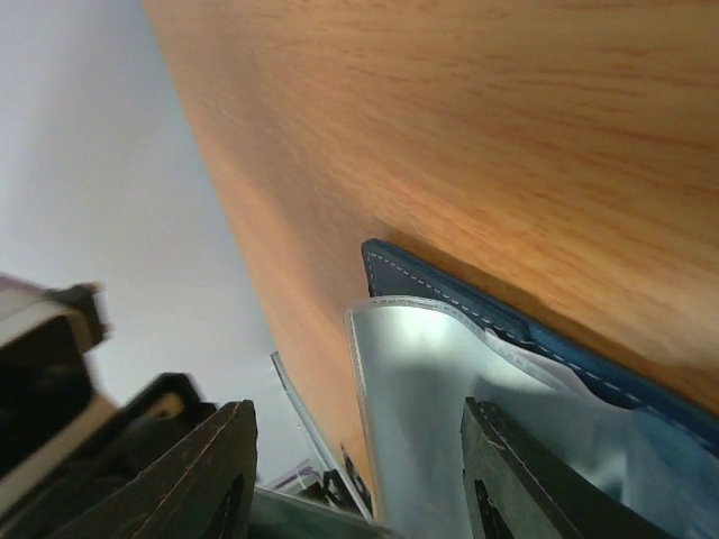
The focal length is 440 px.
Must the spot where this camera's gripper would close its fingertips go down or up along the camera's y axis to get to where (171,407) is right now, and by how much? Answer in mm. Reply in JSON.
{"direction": "down", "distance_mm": 25}

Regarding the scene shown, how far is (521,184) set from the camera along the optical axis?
2.52 inches

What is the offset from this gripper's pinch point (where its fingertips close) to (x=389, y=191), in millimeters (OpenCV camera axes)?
(7, -51, 7)

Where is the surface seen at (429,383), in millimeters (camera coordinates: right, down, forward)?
(18, 28, 107)

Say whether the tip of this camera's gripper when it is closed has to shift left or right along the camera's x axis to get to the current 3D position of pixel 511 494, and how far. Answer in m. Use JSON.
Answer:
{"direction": "right", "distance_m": 0.024}

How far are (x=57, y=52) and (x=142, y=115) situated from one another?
8.6cm

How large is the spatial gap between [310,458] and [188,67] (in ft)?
2.40

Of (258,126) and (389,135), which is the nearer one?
(389,135)

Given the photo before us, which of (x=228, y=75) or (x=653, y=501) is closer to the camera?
(x=653, y=501)

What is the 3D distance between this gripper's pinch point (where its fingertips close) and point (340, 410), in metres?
0.23

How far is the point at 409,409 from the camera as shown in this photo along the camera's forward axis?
120mm

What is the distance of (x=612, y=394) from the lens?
0.204ft

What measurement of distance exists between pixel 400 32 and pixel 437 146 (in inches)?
0.79

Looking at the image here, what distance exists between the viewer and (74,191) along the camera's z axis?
18.25 inches

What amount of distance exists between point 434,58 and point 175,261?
1.752ft

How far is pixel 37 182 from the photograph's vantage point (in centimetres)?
44.5

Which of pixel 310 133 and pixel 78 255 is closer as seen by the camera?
pixel 310 133

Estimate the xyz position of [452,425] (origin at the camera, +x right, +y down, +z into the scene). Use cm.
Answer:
(2.3, 3.8, 10.5)

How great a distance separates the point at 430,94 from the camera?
0.07 metres

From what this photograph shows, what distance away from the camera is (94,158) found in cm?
45.9

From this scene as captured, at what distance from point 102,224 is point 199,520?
1.650 ft

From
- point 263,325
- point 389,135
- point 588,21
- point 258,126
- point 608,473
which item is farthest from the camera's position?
point 263,325

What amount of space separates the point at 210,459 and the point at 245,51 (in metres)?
0.14

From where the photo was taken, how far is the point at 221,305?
60.8 centimetres

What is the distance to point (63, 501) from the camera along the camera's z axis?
5.42 inches

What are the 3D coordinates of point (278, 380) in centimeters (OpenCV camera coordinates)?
(-12.8, 18.7, 72.4)

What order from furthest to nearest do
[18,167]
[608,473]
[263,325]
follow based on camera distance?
[263,325], [18,167], [608,473]
